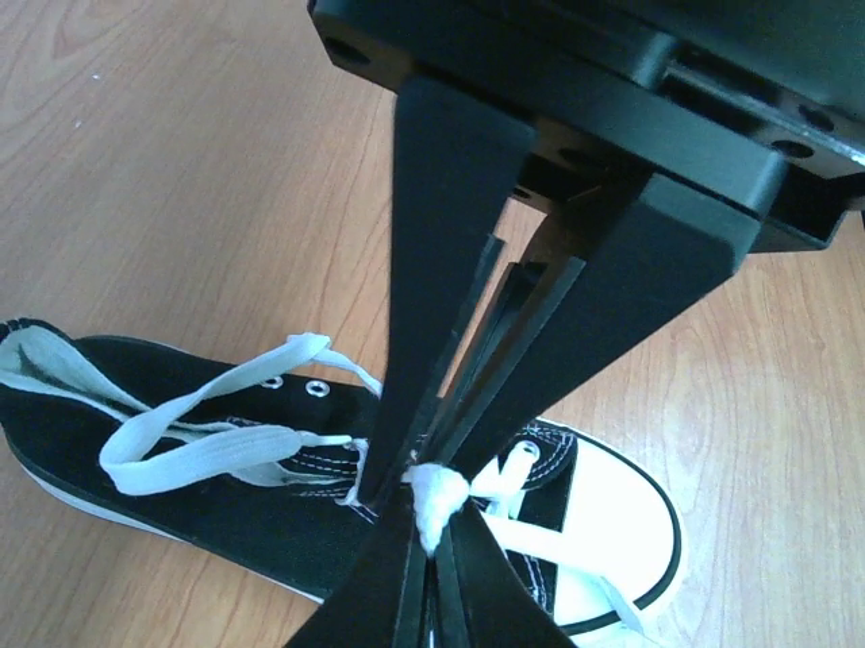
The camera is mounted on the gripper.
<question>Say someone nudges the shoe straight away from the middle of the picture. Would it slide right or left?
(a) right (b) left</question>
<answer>b</answer>
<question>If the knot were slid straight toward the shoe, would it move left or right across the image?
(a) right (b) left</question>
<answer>b</answer>
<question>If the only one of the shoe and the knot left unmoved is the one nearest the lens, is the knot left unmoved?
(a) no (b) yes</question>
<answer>b</answer>
